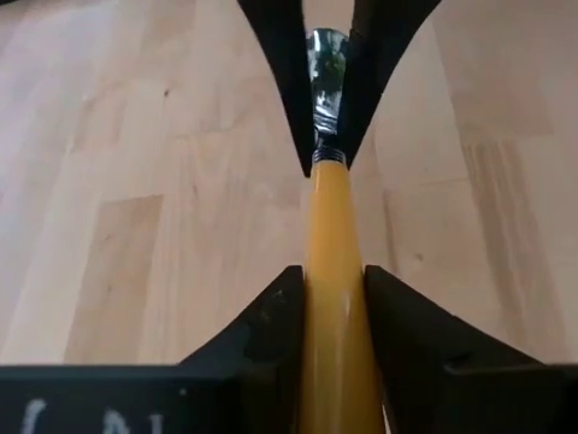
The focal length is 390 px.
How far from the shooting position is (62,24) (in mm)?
387

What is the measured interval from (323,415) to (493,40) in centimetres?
25.1

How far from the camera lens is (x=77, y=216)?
0.880 feet

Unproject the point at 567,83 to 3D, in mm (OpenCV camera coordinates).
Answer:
(155, -74, 212)

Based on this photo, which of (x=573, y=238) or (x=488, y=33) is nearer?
(x=573, y=238)

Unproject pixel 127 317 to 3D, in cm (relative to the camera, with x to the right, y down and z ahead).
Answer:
(-9.2, 5.7, 22.3)

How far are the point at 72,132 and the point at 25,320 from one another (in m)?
0.148

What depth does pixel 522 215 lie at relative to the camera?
0.616 feet

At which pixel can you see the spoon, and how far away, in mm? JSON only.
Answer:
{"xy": [332, 261], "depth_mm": 98}

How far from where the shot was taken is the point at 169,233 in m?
0.241

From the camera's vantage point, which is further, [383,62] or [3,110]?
[3,110]

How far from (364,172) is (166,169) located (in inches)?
5.23

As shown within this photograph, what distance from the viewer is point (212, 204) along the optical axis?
0.793ft

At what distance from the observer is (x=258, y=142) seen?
0.832ft

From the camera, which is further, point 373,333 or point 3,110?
point 3,110

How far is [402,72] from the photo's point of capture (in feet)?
0.809

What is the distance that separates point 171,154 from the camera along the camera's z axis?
270 mm

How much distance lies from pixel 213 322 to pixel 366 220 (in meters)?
0.098
